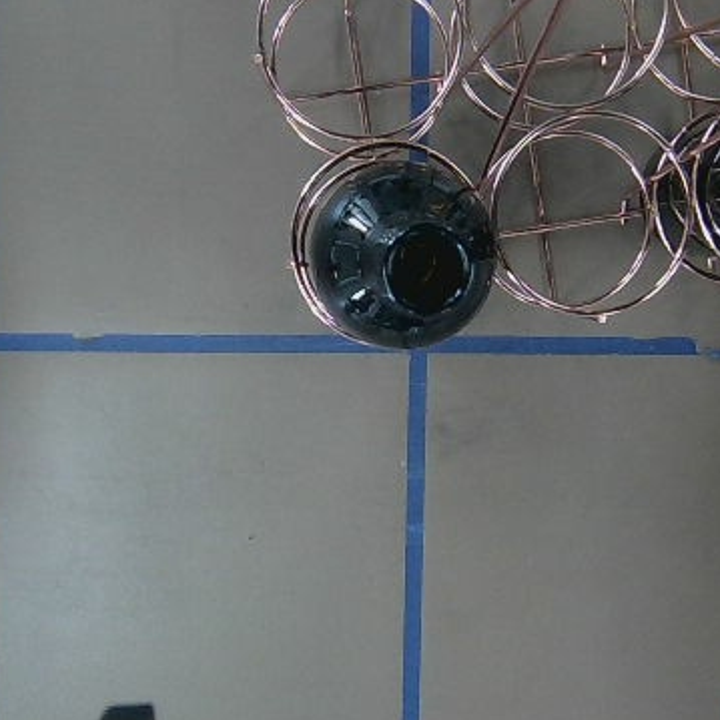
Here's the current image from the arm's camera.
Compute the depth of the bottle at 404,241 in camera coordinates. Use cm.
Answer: 25.2 centimeters
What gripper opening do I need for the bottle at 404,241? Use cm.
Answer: 6.8 centimeters
